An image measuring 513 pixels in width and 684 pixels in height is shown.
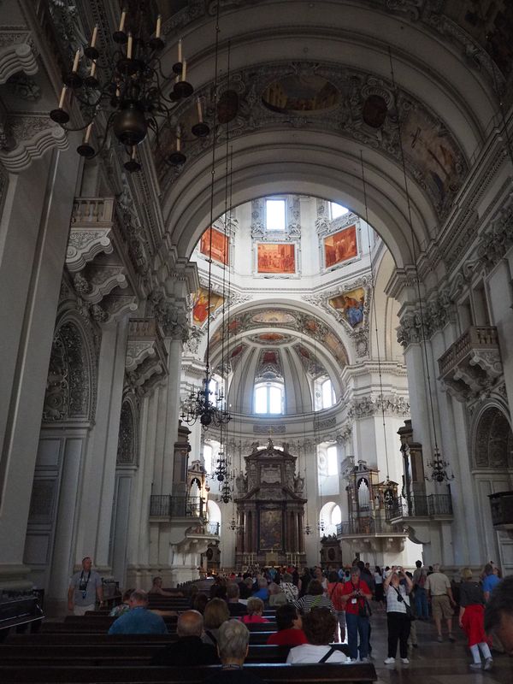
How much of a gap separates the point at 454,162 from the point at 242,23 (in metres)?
5.86

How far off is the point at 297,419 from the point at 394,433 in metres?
8.15

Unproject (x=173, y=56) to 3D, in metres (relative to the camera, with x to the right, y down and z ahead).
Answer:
(-1.74, -6.03, 11.99)

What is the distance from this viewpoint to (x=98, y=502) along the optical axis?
9227 mm

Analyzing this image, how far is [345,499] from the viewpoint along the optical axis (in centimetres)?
2728

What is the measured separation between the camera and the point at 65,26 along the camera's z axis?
6465 mm

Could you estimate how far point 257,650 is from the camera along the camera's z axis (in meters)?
3.71

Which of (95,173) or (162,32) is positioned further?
(162,32)

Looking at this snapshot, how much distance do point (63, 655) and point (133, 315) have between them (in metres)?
9.38

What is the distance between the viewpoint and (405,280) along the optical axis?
54.5 feet

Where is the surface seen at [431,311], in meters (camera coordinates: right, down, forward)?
(4.77, -0.83, 15.51)

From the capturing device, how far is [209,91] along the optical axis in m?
13.7

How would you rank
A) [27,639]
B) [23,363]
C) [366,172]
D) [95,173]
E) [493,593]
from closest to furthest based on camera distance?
[493,593] < [27,639] < [23,363] < [95,173] < [366,172]

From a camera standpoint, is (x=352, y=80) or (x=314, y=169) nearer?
(x=352, y=80)

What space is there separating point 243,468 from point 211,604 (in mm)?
27194

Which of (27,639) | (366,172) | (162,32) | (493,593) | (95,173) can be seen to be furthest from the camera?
(366,172)

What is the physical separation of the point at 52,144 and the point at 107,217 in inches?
70.4

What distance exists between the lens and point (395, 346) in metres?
25.0

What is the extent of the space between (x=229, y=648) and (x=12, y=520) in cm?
370

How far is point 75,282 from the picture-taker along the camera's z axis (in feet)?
26.8

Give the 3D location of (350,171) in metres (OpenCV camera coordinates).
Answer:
(2.81, -5.12, 17.06)

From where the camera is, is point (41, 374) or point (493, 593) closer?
point (493, 593)

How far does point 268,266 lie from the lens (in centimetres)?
2725
